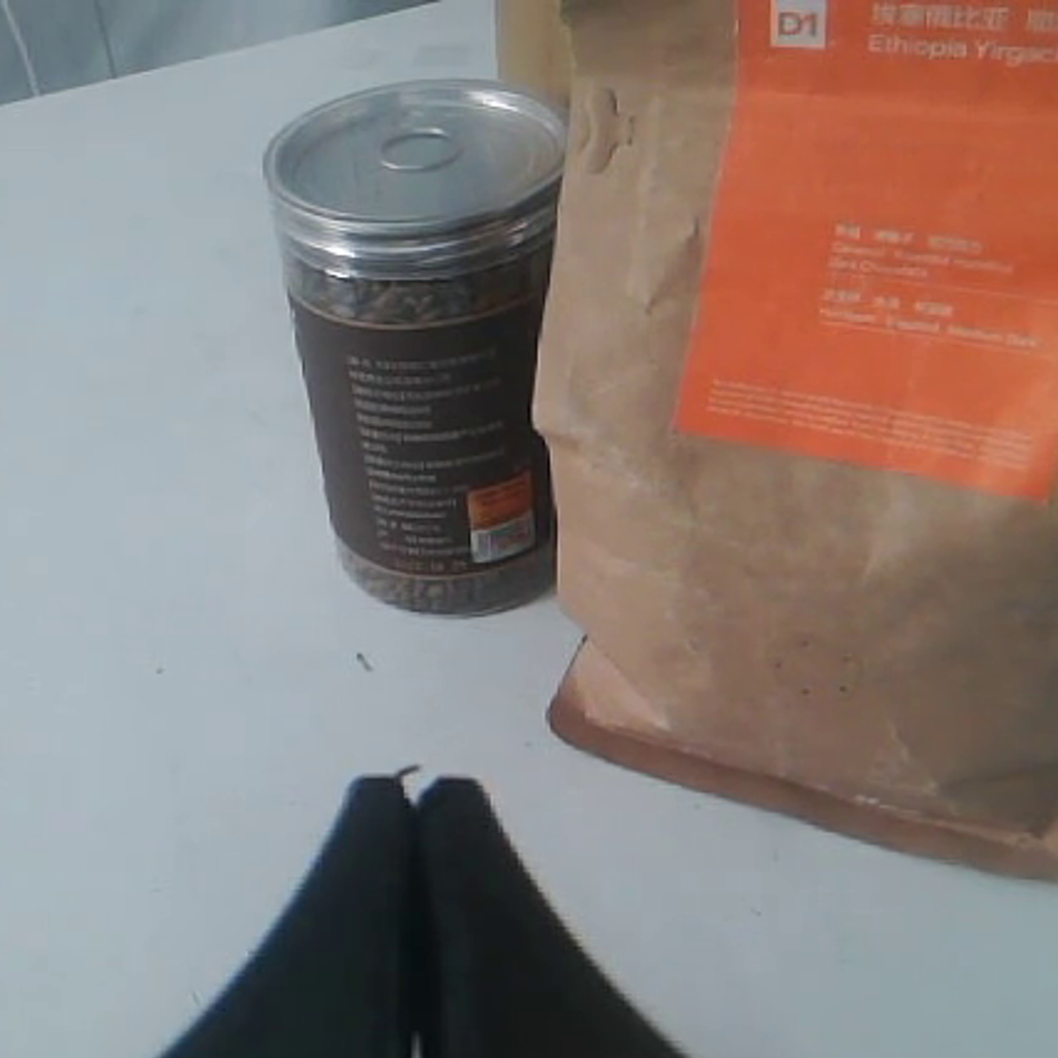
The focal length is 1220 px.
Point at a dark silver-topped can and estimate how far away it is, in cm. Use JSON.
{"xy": [419, 345], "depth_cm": 27.1}
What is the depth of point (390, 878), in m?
0.094
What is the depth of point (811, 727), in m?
0.250
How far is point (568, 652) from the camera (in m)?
0.314
